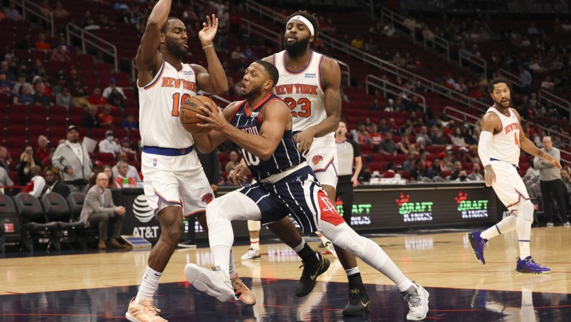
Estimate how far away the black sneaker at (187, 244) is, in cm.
1268.8
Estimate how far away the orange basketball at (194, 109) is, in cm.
509.8
